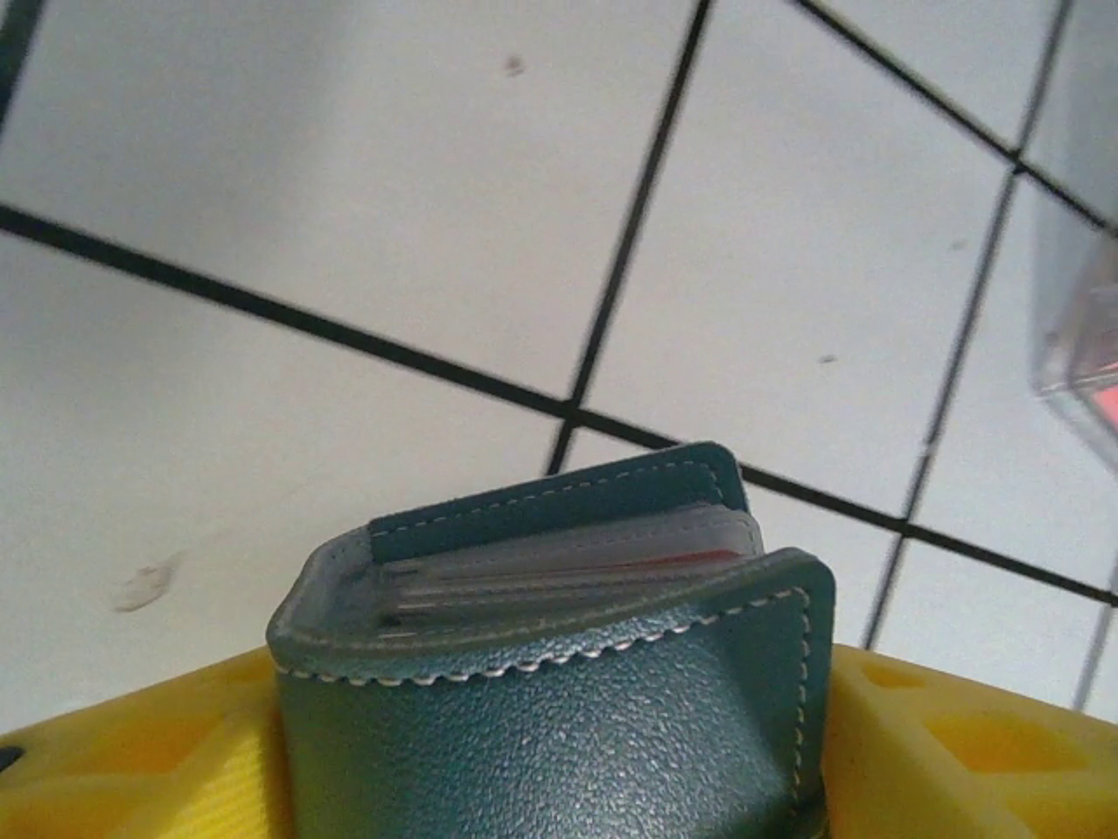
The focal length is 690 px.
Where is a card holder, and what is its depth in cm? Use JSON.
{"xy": [607, 668], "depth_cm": 6.1}
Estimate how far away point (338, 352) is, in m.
0.118
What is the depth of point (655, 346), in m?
0.142
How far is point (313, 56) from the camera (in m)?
0.111
